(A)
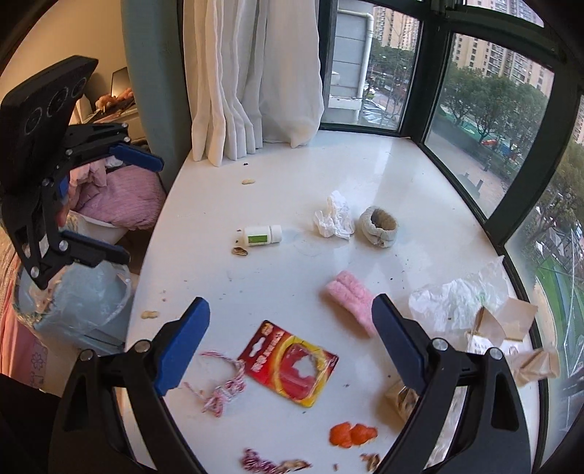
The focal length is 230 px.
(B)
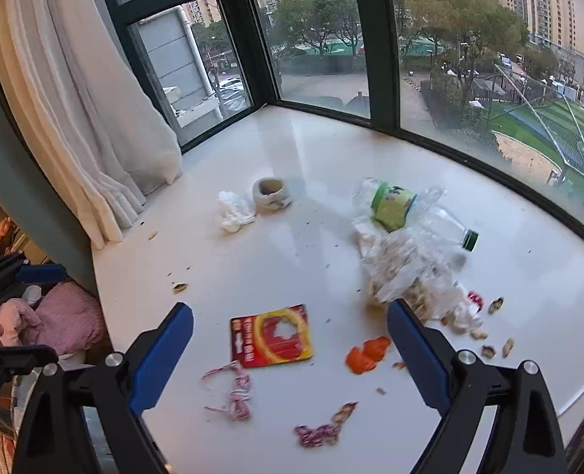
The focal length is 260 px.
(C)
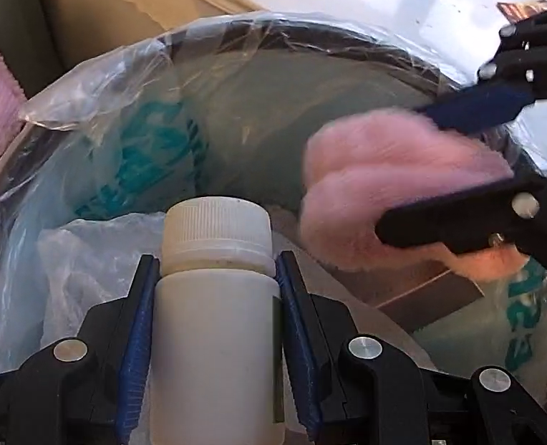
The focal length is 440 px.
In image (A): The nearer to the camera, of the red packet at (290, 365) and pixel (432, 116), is the red packet at (290, 365).
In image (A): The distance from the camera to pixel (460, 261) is 0.367 metres.
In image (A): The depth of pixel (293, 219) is 0.424 metres.
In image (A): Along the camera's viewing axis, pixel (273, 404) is 0.226 metres out.
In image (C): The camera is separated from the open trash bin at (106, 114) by 0.157 metres.
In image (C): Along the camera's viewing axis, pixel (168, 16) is 0.457 metres out.
